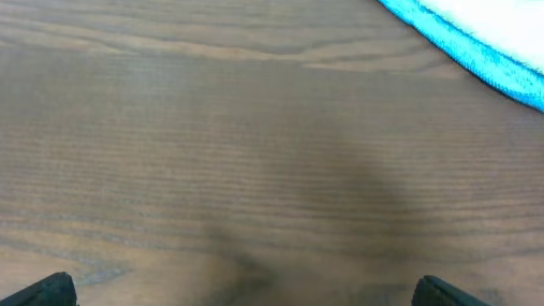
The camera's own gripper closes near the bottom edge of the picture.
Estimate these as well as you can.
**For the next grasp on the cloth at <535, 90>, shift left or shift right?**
Right!

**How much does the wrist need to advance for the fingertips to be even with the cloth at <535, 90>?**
That'd be 21.6 cm.

